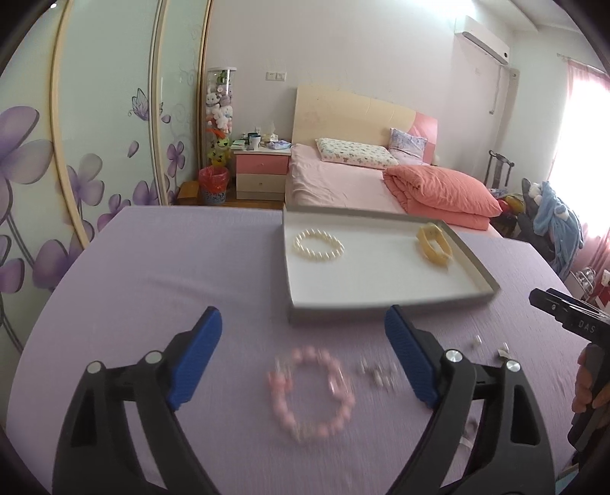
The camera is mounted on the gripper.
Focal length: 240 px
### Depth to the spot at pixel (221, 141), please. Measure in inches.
70.8 in

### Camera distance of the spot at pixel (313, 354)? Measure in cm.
21.2 cm

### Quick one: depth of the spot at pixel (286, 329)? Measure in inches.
9.2 in

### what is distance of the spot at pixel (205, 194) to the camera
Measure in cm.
177.8 cm

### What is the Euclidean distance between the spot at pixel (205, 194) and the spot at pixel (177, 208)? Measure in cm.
153.9 cm

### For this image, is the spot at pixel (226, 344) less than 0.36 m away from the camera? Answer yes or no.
Yes

